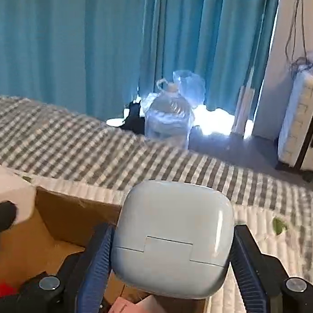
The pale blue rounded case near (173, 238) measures 4.5 cm across.
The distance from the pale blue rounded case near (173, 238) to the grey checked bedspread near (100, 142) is 44.5 cm.
